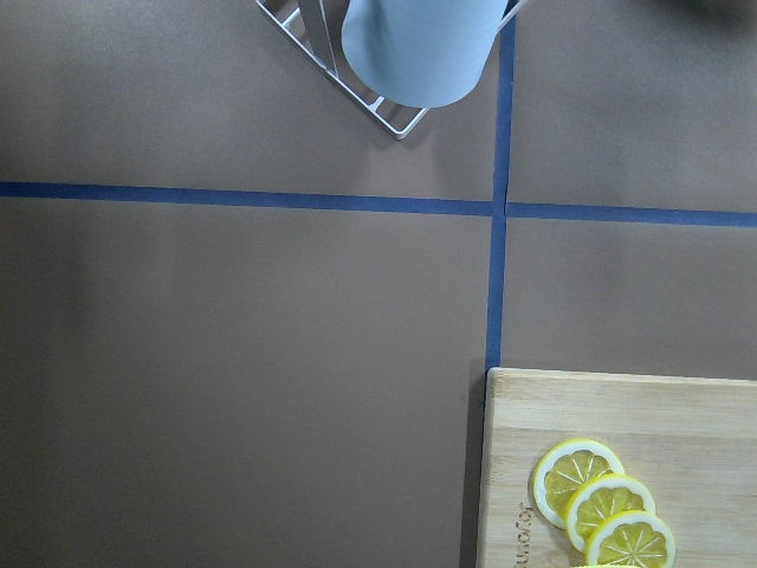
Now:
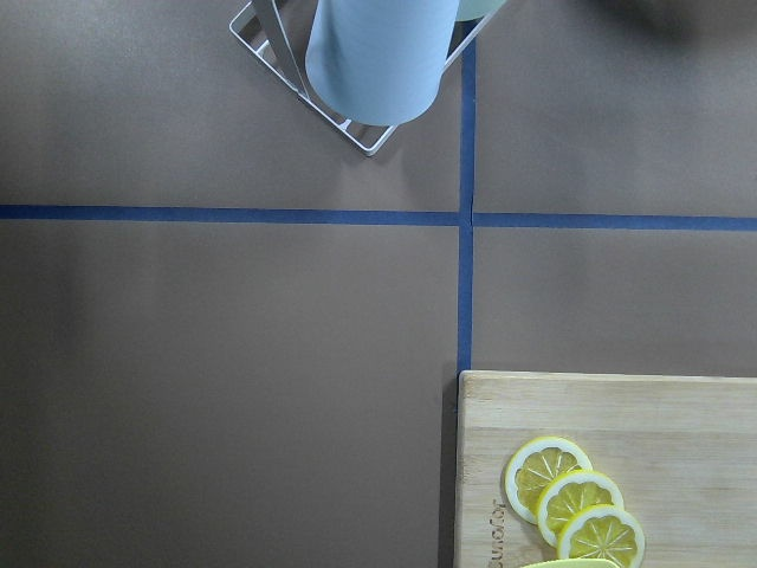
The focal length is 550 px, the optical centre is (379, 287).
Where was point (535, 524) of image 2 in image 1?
[563, 529]
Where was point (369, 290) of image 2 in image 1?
[395, 281]
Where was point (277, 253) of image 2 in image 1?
[299, 240]
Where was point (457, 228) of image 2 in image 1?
[489, 219]
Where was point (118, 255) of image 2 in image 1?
[132, 237]
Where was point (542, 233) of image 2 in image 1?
[579, 226]
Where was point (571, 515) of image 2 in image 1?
[602, 520]
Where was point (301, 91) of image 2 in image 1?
[329, 68]
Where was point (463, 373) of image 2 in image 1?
[491, 370]
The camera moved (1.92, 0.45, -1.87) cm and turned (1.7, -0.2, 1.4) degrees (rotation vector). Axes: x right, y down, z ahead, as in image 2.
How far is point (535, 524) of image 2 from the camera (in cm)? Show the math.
Match in image 1: (563, 529)
Lens distortion: small
Without the rotation = (563, 529) rotated by (-1.7, 0.2, -1.4) degrees = (574, 544)
Disparity in x = 574 - 535 = 39 px
Pixels from centre = 574 - 379 = 195 px
Depth = (focal length * move right - pixels from centre * move ahead) / disparity = (550 * 1.92 - 195 * (-1.87)) / 39 = (1056 - (-364.65)) / 39 = 1420.65 / 39 = 36.4 cm
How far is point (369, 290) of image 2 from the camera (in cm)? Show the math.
Match in image 1: (395, 281)
Lens distortion: small
Without the rotation = (395, 281) rotated by (-1.7, 0.2, -1.4) degrees = (397, 297)
Disparity in x = 397 - 369 = 28 px
Pixels from centre = 397 - 379 = 18 px
Depth = (focal length * move right - pixels from centre * move ahead) / disparity = (550 * 1.92 - 18 * (-1.87)) / 28 = (1056 - (-33.66)) / 28 = 1089.66 / 28 = 38.9 cm
